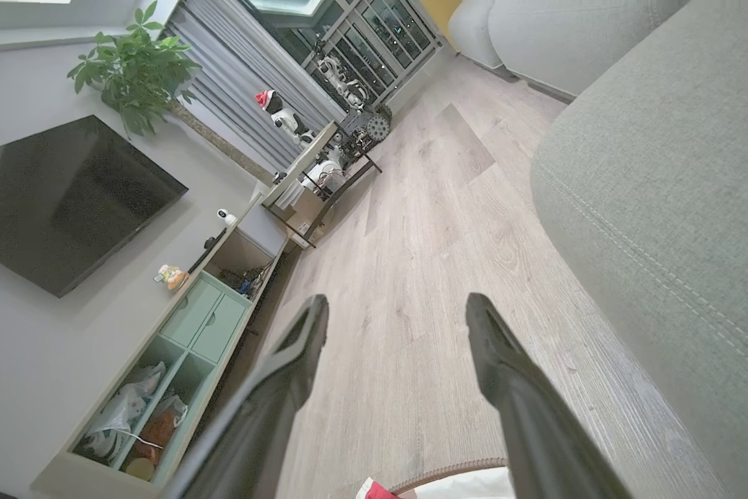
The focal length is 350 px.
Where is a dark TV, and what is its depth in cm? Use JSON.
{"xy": [57, 195], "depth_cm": 177.1}
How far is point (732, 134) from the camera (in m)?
0.228
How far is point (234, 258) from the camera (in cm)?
231.7
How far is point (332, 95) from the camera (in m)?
3.596
